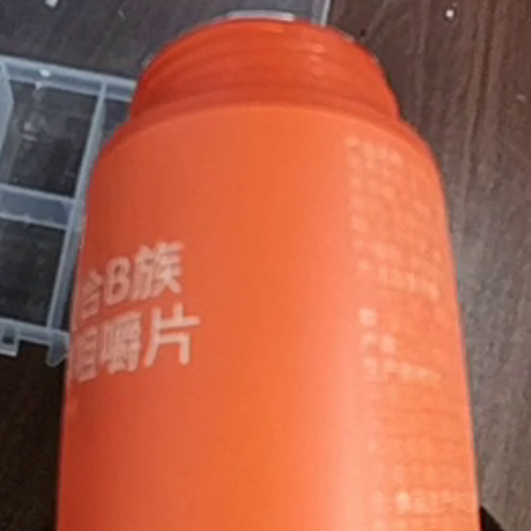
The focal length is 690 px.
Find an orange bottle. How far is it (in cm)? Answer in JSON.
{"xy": [270, 472], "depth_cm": 5.8}
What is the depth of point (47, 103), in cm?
17.0
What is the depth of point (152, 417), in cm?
6.2
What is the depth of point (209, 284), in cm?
6.7
